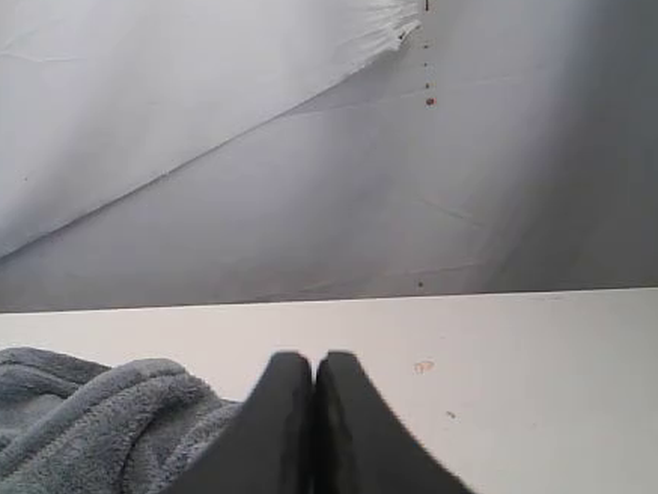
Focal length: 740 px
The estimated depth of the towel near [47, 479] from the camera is 36.1 cm.
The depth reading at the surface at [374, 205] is 88.0 cm.
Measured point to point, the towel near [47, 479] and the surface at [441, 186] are 59.4 cm apart.
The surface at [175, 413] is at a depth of 43.2 cm.
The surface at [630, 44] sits 76.8 cm from the camera.
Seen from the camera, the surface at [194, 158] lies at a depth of 86.7 cm.
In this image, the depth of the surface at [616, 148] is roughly 82.1 cm.
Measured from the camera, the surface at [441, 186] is 85.9 cm away.
